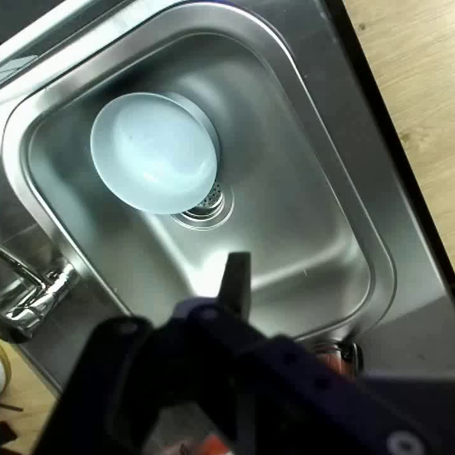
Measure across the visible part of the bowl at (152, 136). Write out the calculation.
True size ≈ 17.4 cm
Opposite edges: (91, 153), (218, 153)
Size in pixels = 218 - 91 = 127 px
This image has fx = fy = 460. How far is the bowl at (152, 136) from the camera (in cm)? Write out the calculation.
Distance = focal length · true size / size in pixels = 460 · 17.4 / 127 = 63.0 cm
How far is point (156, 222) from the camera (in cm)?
76.3
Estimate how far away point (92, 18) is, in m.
0.478
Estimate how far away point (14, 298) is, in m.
0.610
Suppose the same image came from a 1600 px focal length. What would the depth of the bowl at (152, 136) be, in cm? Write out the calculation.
Distance = focal length · true size / size in pixels = 1600 · 17.4 / 127 = 219.2 cm
